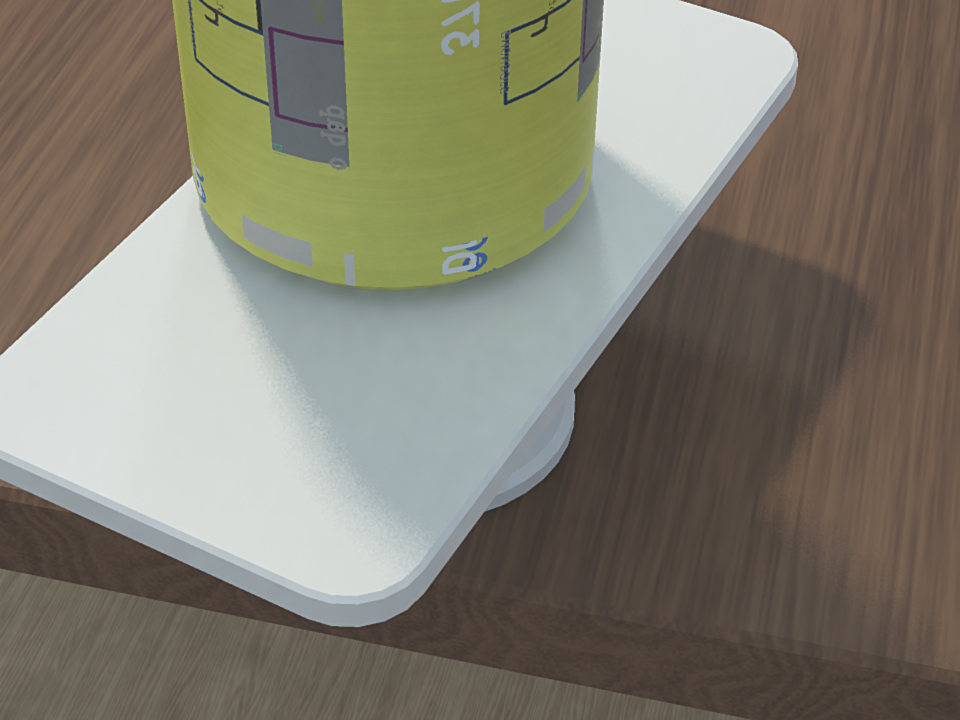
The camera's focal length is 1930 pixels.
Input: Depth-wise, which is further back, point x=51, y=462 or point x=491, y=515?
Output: Point x=491, y=515 is deeper.
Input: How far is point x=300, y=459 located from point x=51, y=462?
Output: Around 4.4 cm, point to point.
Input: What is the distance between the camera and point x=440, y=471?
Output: It's roughly 34.3 cm from the lens.
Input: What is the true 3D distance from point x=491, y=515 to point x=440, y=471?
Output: Roughly 7.5 cm in a straight line.
